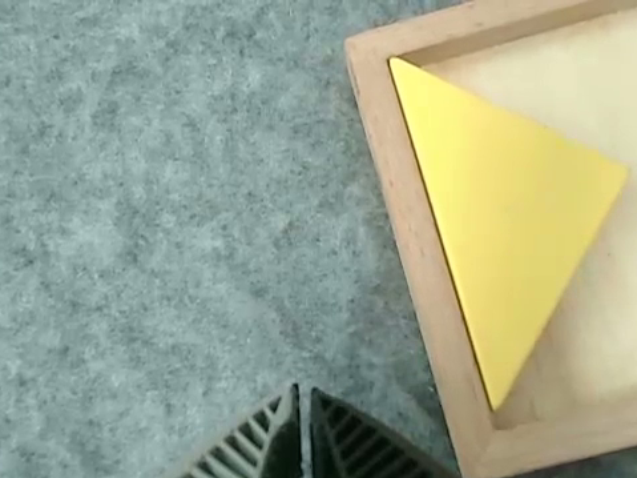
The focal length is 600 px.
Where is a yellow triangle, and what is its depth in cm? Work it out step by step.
Pixel: (506, 199)
Opposite edges: (440, 235), (624, 180)
Size in pixels = sqrt((624 - 440)^2 + (235 - 180)^2) = 192 px
Real size ≈ 4.3 cm
Depth = focal length * real size / size in pixels = 600 * 4.3 / 192 = 13.4 cm
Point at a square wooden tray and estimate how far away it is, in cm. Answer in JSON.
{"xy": [426, 265], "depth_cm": 13.9}
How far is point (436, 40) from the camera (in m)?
0.152
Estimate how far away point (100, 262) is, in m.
0.152
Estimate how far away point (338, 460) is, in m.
0.103
